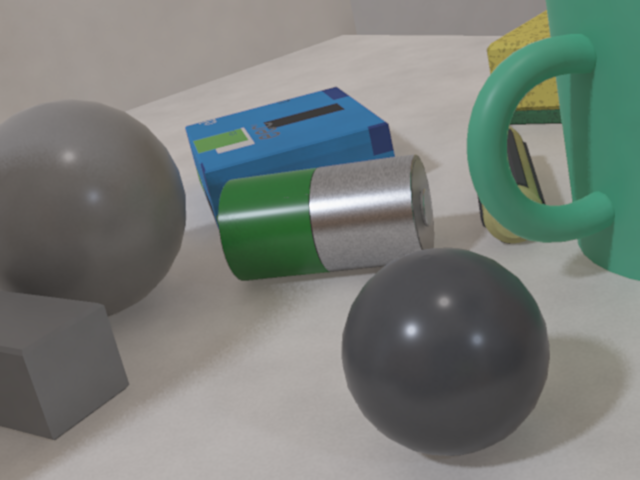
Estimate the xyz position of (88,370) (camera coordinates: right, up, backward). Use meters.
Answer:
(-0.060, -0.034, -0.258)

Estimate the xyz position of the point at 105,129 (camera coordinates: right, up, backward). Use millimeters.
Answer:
(-63, 32, -292)

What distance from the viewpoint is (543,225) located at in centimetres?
25.4

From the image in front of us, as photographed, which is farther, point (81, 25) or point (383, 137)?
point (81, 25)

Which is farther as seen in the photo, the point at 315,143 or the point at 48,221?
the point at 315,143

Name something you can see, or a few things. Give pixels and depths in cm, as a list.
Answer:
- ball (445, 351): 18.5 cm

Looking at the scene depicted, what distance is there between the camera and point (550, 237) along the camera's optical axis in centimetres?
25.7

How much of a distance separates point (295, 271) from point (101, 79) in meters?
0.35

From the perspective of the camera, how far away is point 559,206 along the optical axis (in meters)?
0.26

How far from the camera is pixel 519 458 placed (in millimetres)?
203

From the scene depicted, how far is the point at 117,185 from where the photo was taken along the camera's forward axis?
11.24 inches

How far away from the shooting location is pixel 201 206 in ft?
1.34

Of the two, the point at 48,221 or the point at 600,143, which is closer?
the point at 600,143

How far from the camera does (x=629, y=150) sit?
0.819 ft

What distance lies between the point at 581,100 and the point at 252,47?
445 mm

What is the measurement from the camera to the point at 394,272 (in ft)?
0.65

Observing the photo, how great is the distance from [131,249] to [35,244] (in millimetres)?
27

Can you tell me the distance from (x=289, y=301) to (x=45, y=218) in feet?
0.25
